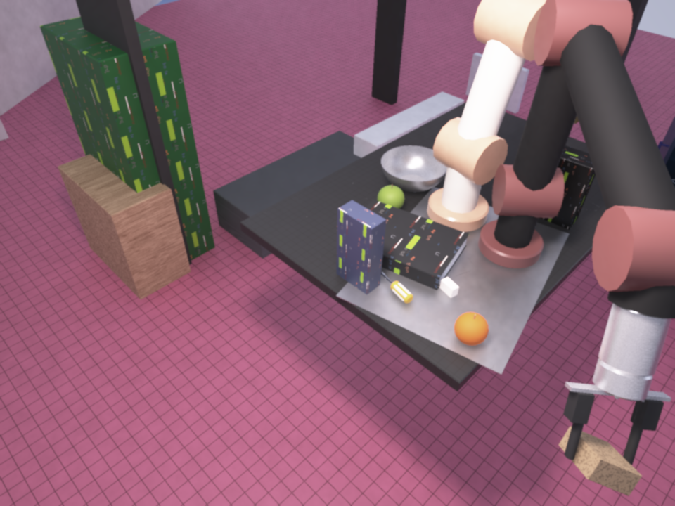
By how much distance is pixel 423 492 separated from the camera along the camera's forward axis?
151.2 centimetres

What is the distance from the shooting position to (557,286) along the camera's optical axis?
108.6 cm

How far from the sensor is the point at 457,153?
108.5 cm

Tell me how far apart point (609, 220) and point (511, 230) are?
442 mm

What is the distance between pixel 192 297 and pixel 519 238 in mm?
1408

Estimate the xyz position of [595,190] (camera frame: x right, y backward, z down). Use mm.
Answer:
(661, -1323, -159)

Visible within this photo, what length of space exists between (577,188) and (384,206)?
0.425 metres

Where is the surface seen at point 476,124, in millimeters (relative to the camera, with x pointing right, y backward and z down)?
(283, -1052, -263)

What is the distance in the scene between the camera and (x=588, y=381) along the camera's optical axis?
1806mm

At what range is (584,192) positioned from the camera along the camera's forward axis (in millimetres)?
1133

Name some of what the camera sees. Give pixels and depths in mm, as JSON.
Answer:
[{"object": "block", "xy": [449, 287], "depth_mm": 1022}, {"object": "box", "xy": [602, 464], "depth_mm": 632}]

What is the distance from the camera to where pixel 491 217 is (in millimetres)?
1230

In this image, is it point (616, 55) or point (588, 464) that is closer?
point (588, 464)

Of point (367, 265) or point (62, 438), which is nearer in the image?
point (367, 265)

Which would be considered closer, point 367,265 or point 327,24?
point 367,265

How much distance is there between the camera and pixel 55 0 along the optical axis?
11.716 ft

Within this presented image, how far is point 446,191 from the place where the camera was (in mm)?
1177

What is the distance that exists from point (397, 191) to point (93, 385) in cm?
127.1
